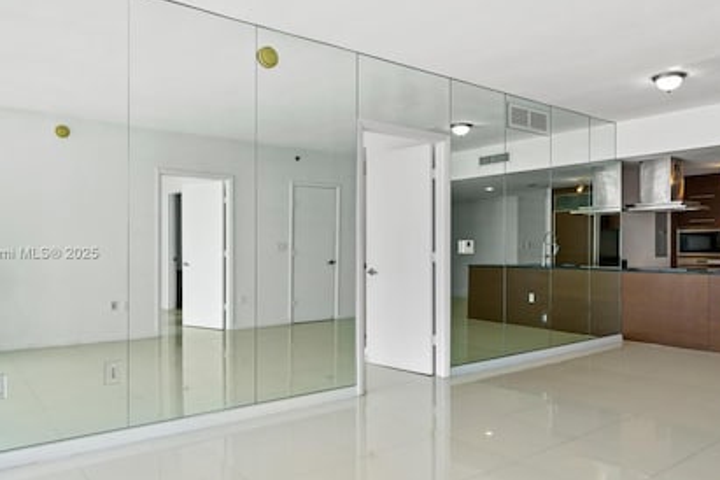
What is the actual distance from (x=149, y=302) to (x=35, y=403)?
0.82 m

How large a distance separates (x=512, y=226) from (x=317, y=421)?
3.00 m

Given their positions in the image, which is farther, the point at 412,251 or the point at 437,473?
the point at 412,251

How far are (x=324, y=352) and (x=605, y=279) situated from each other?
4160 millimetres

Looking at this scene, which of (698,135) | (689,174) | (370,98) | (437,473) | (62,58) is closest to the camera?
(437,473)

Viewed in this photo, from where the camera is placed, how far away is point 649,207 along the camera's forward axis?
7.18 meters

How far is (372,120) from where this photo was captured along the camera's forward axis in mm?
5024

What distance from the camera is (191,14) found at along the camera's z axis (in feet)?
13.3

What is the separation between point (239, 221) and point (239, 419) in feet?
4.71

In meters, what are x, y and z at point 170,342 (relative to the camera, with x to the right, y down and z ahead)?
(-1.26, 0.70, 4.05)

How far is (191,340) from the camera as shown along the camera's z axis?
13.6ft

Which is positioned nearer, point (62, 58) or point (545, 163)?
point (62, 58)

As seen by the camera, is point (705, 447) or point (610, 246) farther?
point (610, 246)

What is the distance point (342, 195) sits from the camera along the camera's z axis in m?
4.84

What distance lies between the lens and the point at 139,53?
13.0ft

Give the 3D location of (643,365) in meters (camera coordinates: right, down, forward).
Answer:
(3.01, 1.33, 5.69)

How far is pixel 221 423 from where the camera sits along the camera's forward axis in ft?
13.6

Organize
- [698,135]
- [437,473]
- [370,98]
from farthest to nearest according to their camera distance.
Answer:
[698,135], [370,98], [437,473]

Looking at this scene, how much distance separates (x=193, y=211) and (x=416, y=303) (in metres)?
2.34

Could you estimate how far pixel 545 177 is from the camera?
6.34 metres

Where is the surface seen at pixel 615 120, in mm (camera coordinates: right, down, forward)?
(3266, -1535, 6961)

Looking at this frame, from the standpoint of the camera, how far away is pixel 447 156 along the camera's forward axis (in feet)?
18.1

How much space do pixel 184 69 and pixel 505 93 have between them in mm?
3250
